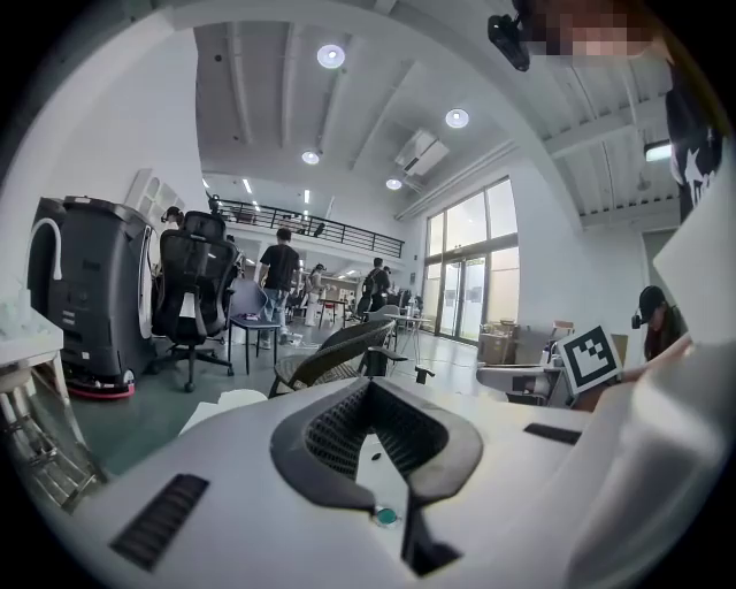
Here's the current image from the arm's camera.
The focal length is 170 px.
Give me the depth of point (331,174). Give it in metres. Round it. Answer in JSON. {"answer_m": 5.6}
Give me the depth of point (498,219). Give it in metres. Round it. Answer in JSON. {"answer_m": 3.6}
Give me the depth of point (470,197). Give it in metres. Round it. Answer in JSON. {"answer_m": 4.4}
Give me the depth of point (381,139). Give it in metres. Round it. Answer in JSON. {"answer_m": 4.3}
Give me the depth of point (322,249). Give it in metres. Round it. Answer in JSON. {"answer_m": 5.8}
